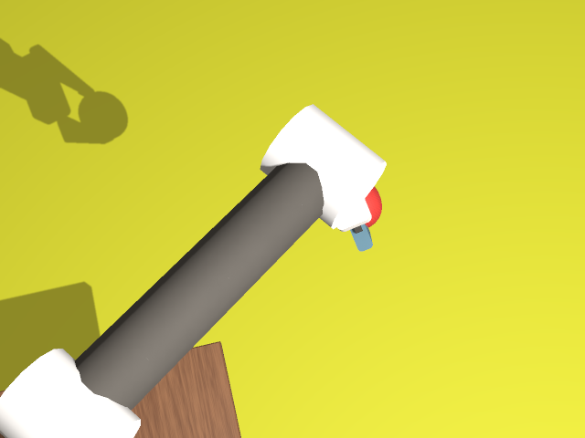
From the camera, how far is the spot at pixel (253,90), in metres? Round it. -> ~2.5 m
The spot at pixel (257,188) or the spot at pixel (406,385): which one is nearer the camera? -> the spot at pixel (257,188)
quick check: the spot at pixel (50,55) or the spot at pixel (375,191) closer to cam? -> the spot at pixel (375,191)
How far does the spot at pixel (266,289) lie from the point of view of this shot, in metres? Round it. -> ~2.4 m
